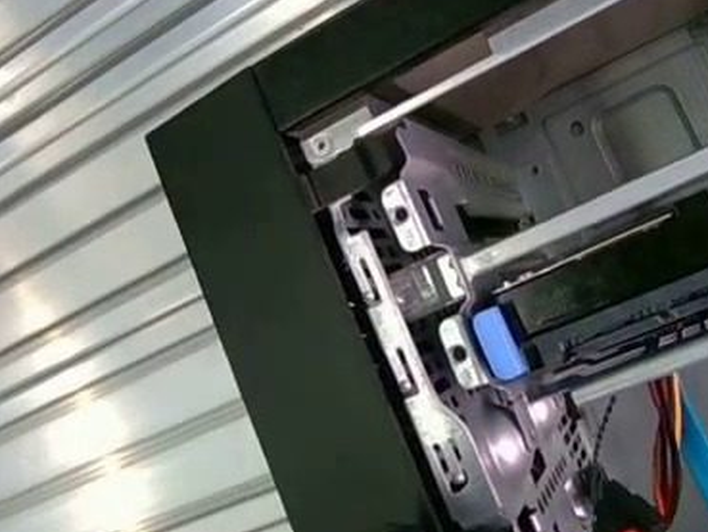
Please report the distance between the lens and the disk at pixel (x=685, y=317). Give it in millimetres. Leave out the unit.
165

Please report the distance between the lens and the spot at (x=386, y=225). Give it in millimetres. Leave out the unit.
197

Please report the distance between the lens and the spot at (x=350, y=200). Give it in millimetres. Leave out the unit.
188

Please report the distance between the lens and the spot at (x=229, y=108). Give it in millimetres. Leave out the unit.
183

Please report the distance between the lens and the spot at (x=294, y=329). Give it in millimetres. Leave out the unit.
179

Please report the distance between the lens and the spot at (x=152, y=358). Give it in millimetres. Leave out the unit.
410

